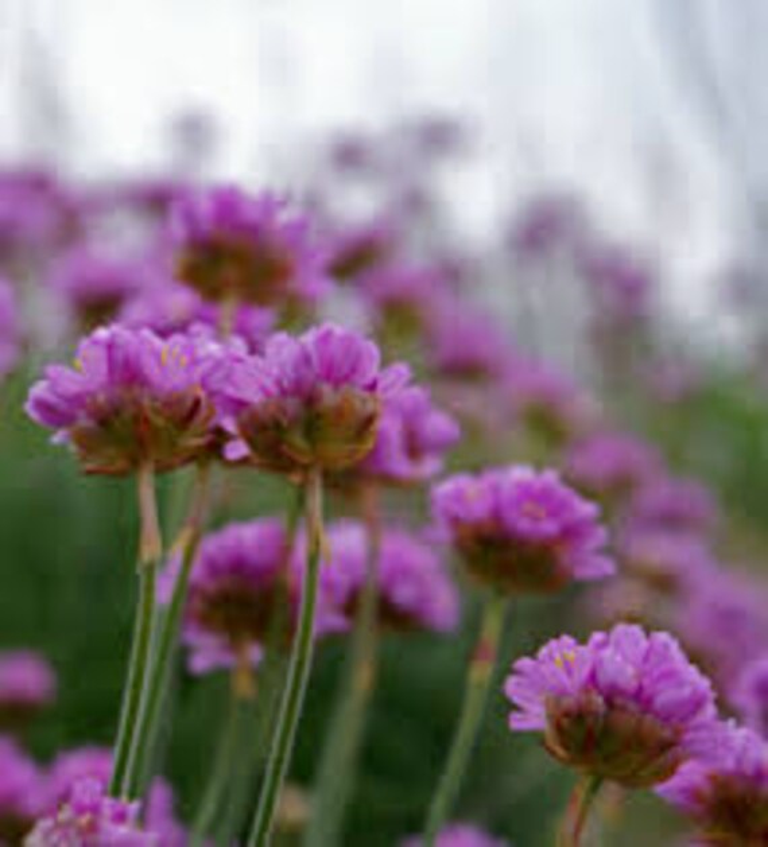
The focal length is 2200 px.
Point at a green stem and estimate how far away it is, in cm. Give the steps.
Pixel: (294, 673)
Endpoints: (264, 846), (318, 469)
Size in the image = √((318 - 264)² + (846 - 469)²) = 381 px
Actual size ≈ 4.2 cm
Distance = focal length · actual size / size in the image = 2200 · 4.2 / 381 = 24.3 cm
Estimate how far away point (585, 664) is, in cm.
24.4
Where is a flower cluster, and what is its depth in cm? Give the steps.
Pixel: (522, 529)
Endpoints: (433, 497), (613, 566)
Size in the image = √((613 - 433)² + (566 - 497)²) = 193 px
Actual size ≈ 2.6 cm
Distance = focal length · actual size / size in the image = 2200 · 2.6 / 193 = 29.6 cm
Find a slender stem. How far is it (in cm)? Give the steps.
Pixel: (166, 638)
Endpoints: (131, 795), (206, 463)
Size in the image = √((206 - 131)² + (795 - 463)²) = 340 px
Actual size ≈ 4.2 cm
Distance = focal length · actual size / size in the image = 2200 · 4.2 / 340 = 27.2 cm
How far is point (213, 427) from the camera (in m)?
0.27
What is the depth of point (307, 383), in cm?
25.7
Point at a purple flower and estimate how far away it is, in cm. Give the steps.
Pixel: (612, 703)
Endpoints: (504, 687), (714, 717)
Size in the image = √((714 - 504)² + (717 - 687)²) = 212 px
Actual size ≈ 2.3 cm
Distance = focal length · actual size / size in the image = 2200 · 2.3 / 212 = 23.9 cm
